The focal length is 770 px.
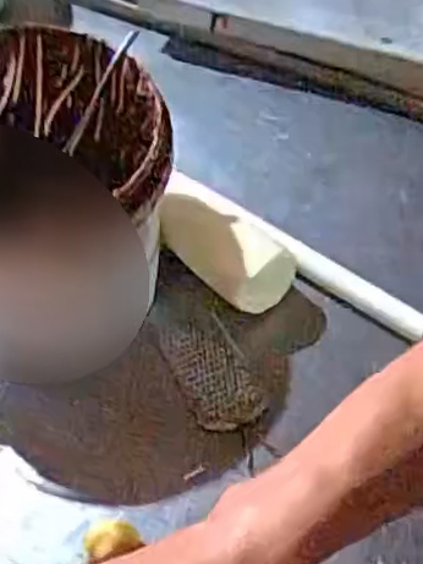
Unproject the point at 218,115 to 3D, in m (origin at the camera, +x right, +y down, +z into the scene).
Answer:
(0.006, -0.161, 0.789)

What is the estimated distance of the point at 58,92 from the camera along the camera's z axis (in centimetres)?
65.2

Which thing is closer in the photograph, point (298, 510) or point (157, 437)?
point (298, 510)

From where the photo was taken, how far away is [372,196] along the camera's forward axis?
0.758m

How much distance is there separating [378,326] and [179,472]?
211mm

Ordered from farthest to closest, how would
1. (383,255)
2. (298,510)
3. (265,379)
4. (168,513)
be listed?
1. (383,255)
2. (265,379)
3. (168,513)
4. (298,510)

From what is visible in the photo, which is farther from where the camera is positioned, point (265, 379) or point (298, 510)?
point (265, 379)

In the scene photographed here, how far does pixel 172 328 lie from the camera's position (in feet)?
2.043

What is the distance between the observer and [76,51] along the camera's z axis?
2.038 ft

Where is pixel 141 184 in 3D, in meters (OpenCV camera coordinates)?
(-0.046, -0.063, 0.516)

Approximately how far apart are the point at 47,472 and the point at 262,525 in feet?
1.042

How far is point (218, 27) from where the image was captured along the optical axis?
819mm

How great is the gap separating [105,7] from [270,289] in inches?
18.86

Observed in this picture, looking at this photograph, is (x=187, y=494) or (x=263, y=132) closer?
(x=187, y=494)

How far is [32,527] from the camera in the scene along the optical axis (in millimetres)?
546

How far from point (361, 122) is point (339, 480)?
0.567 m

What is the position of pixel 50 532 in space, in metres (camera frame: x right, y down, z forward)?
(-0.117, 0.182, 0.541)

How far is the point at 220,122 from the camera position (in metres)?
0.785

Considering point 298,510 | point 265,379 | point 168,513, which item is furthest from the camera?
point 265,379

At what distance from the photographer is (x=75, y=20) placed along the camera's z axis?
93.7 centimetres

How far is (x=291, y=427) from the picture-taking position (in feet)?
1.933

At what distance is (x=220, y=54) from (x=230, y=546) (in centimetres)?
67.3

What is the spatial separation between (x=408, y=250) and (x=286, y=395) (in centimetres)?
21.7
